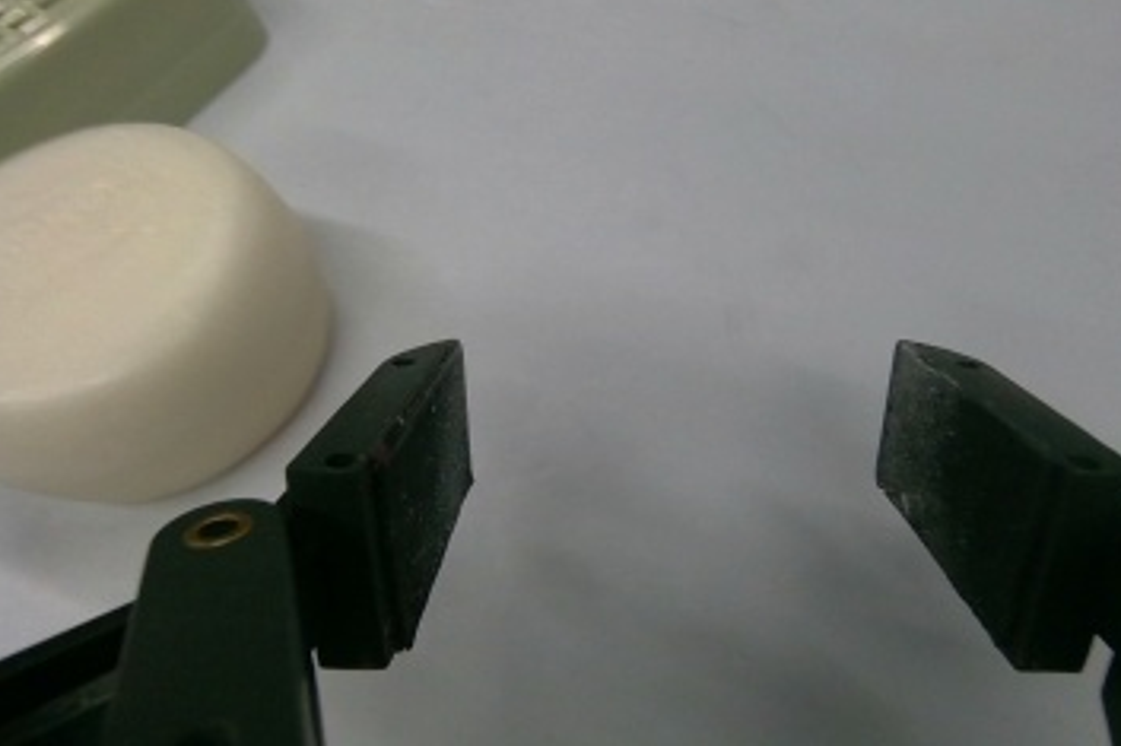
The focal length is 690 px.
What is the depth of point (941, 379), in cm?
8.3
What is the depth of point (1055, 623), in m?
0.068
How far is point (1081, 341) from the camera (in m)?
0.135
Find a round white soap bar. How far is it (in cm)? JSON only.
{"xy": [141, 303], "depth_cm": 10.4}
